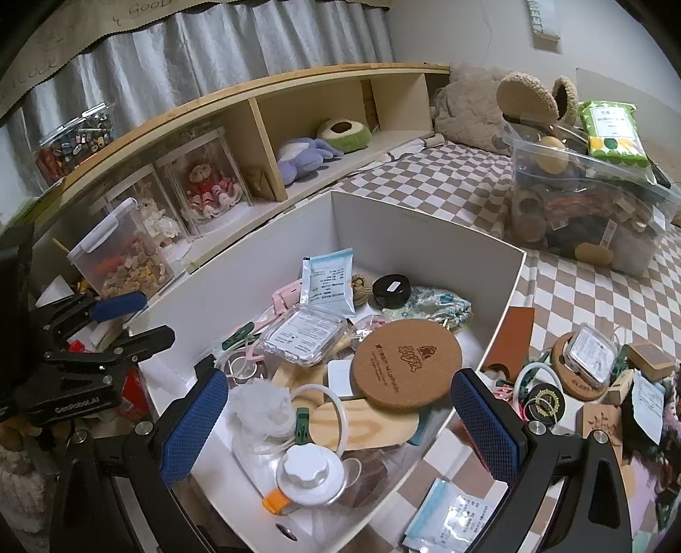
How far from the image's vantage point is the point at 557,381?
204mm

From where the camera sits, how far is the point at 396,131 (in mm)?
955

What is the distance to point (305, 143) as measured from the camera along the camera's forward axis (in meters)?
0.68

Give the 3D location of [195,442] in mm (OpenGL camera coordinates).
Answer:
(-51, -57, -71)

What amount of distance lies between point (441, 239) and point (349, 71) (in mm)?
567

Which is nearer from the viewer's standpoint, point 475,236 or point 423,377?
point 423,377

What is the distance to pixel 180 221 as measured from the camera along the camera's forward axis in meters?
0.51

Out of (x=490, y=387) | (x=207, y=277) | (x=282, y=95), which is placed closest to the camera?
(x=490, y=387)

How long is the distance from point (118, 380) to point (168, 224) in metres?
0.47

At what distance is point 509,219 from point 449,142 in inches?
20.96

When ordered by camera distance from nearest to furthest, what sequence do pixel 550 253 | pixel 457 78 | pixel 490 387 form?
pixel 490 387 → pixel 550 253 → pixel 457 78

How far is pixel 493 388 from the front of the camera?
0.22 meters

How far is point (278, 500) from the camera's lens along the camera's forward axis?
0.14m

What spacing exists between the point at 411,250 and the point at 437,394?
0.606 ft

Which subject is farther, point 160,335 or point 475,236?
point 475,236

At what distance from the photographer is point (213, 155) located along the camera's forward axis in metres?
0.52

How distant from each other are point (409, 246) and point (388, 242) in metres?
0.03

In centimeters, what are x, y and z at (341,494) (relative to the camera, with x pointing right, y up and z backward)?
(0.1, -15.6, -14.7)

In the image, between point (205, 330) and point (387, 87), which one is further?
point (387, 87)

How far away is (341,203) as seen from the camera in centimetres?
36.1

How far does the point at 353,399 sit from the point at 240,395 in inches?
3.88

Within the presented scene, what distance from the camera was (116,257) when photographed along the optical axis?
11.57 inches

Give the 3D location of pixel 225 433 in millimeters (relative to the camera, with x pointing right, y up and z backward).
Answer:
(-122, -163, -229)
